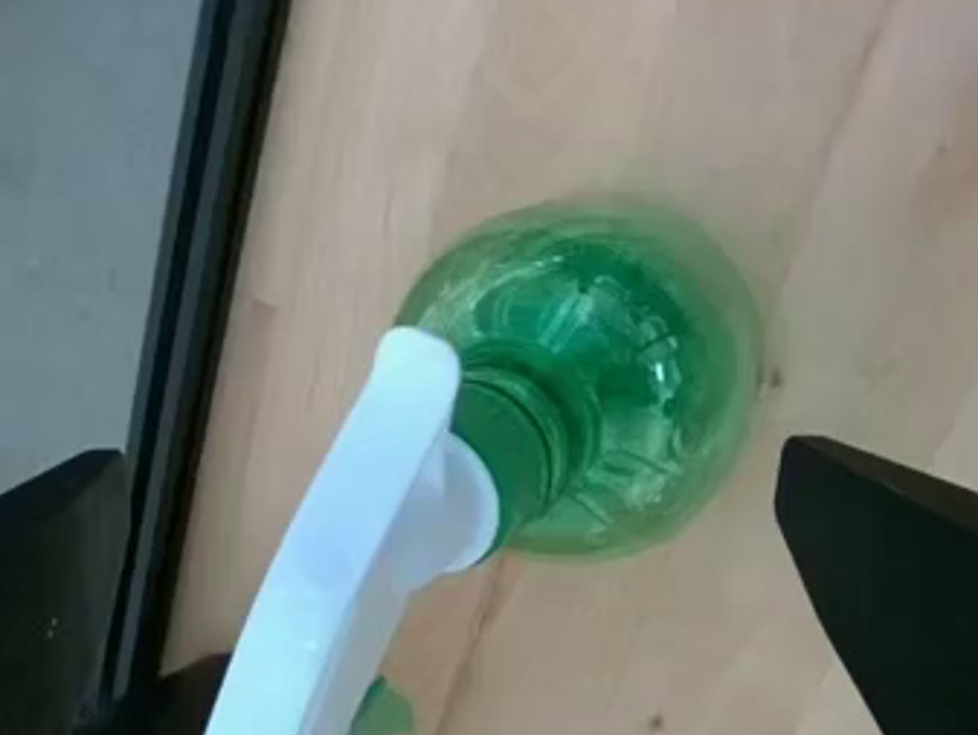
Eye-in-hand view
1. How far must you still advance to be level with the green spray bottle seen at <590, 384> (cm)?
around 7.4 centimetres
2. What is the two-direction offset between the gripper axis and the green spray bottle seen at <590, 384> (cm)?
right: 3.6 centimetres; down: 2.2 centimetres
